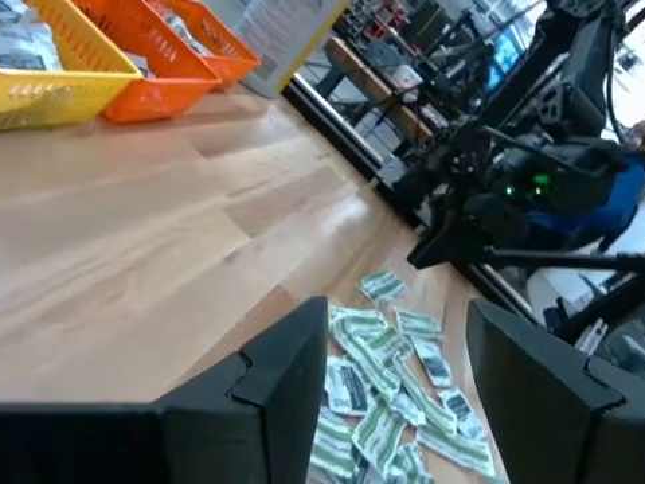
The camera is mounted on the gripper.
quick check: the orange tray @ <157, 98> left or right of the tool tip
left

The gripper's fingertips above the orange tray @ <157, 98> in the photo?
no

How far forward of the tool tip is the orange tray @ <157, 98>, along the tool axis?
approximately 29.1 centimeters

